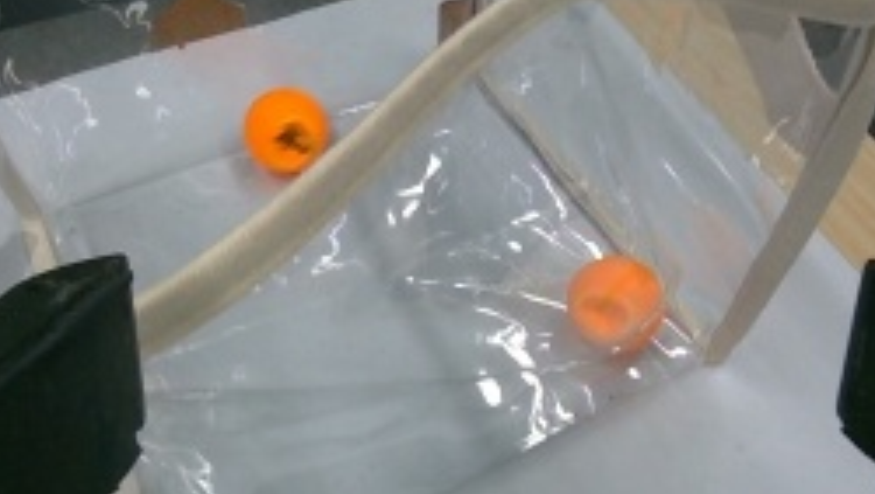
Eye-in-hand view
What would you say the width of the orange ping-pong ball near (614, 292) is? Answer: 3.7 centimeters.
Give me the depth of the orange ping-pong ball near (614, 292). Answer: 30.3 centimeters.
